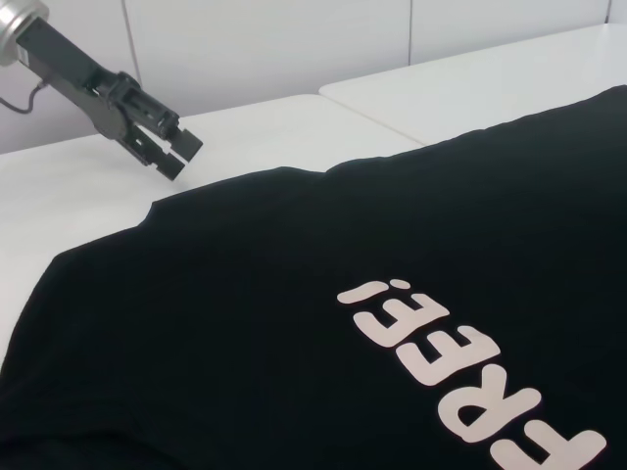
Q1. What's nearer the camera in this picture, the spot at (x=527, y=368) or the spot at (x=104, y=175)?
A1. The nearer one is the spot at (x=527, y=368).

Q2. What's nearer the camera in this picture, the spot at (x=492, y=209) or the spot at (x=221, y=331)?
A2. The nearer one is the spot at (x=221, y=331).

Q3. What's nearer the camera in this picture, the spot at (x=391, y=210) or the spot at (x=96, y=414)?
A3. The nearer one is the spot at (x=96, y=414).

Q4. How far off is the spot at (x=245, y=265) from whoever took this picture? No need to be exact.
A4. The spot at (x=245, y=265) sits about 42 centimeters away.

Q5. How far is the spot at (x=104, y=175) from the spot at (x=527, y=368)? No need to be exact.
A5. Roughly 43 centimeters.

